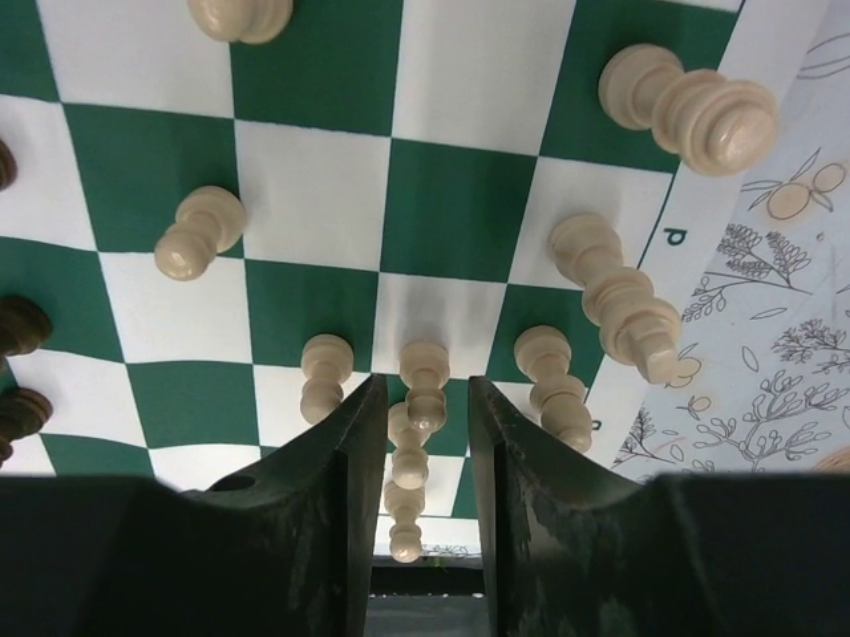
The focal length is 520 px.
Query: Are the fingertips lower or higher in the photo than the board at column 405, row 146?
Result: Lower.
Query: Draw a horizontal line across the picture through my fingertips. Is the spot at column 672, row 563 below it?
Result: Yep.
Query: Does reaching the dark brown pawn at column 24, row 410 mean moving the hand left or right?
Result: Left.
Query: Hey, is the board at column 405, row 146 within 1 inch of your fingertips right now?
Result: Nope.
